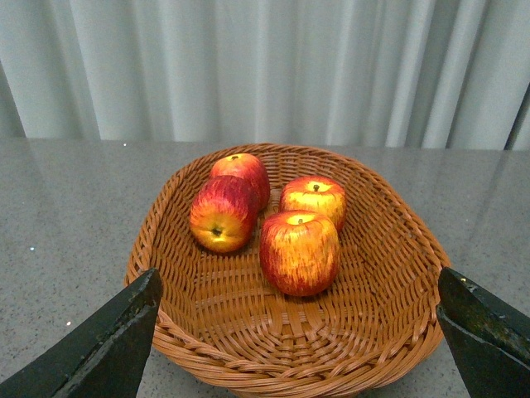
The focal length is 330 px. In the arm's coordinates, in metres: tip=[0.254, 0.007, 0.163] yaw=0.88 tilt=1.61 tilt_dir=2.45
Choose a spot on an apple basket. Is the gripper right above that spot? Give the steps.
Apple basket: at (252, 340)
Going straight down, the gripper lands: below the picture
Error right in the picture ≈ -0.015 m
Error up in the picture ≈ 0.090 m
Picture right, in the arm's axes = (cos(yaw), sin(yaw)) = (cos(0.88), sin(0.88)) = (0.637, 0.771)
Picture up, in the arm's axes = (-sin(yaw), cos(yaw)) = (-0.771, 0.637)
Move = error right × picture right + error up × picture up = -0.015 × (0.637, 0.771) + 0.090 × (-0.771, 0.637) = (-0.079, 0.046) m
Target = tip + move = (0.254, 0.007) + (-0.079, 0.046) = (0.175, 0.053) m
Distance to move = √((-0.079)² + 0.046²) = 0.091 m
Lined up (within 0.02 m)? 0.091 ≥ 0.02, so no
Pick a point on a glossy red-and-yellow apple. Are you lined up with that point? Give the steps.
Glossy red-and-yellow apple: at (245, 166)
Going straight down, the gripper lands: below the picture
Error right in the picture ≈ -0.027 m
Error up in the picture ≈ 0.262 m
Picture right, in the arm's axes = (cos(yaw), sin(yaw)) = (cos(0.88), sin(0.88)) = (0.637, 0.771)
Picture up, in the arm's axes = (-sin(yaw), cos(yaw)) = (-0.771, 0.637)
Move = error right × picture right + error up × picture up = -0.027 × (0.637, 0.771) + 0.262 × (-0.771, 0.637) = (-0.219, 0.146) m
Target = tip + move = (0.254, 0.007) + (-0.219, 0.146) = (0.035, 0.153) m
Distance to move = √((-0.219)² + 0.146²) = 0.263 m
Lined up (within 0.02 m)? 0.263 ≥ 0.02, so no
